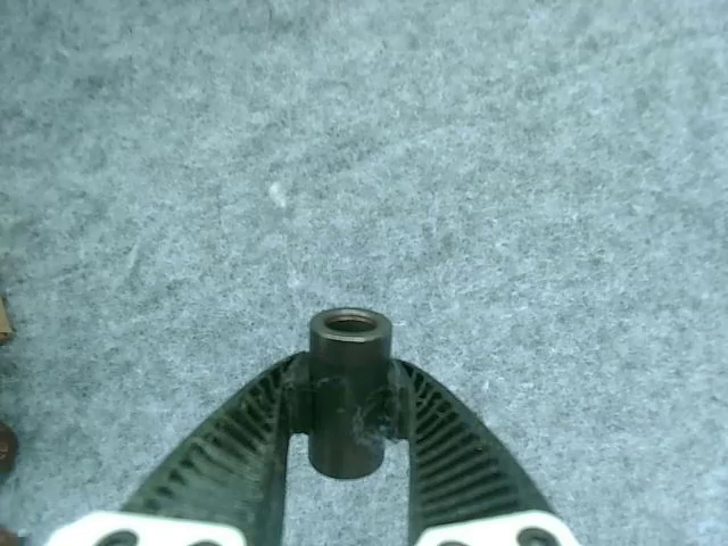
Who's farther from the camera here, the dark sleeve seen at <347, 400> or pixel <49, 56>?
pixel <49, 56>

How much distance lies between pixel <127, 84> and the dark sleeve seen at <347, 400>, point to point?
14.4 centimeters

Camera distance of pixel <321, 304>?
17.2 centimeters

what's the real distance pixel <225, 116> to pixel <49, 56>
7.0 centimeters

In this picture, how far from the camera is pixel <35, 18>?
18.6 centimeters

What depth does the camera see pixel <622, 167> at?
17.0 centimeters

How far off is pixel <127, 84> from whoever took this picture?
18.2 centimeters

